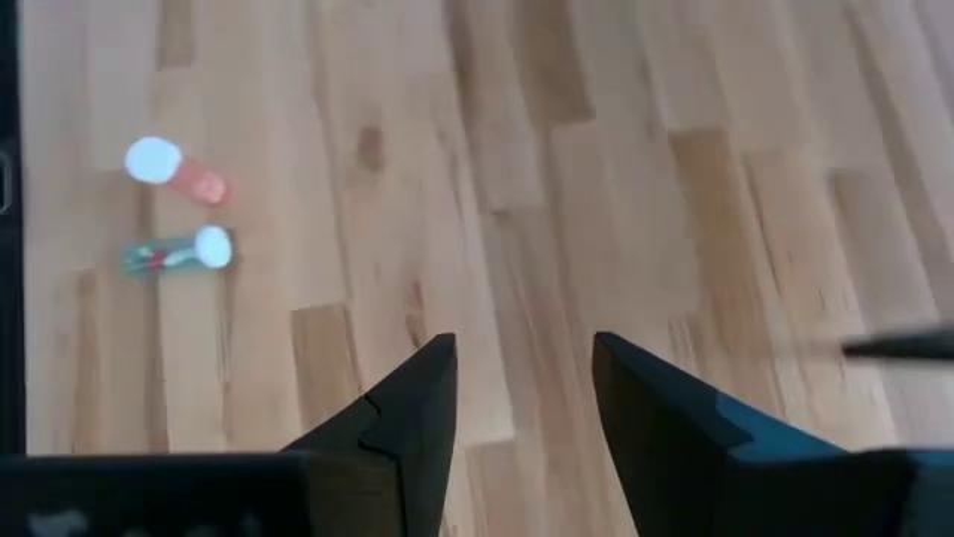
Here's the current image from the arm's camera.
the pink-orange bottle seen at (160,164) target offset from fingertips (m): 0.195 to the left, 0.016 up, 0.177 forward
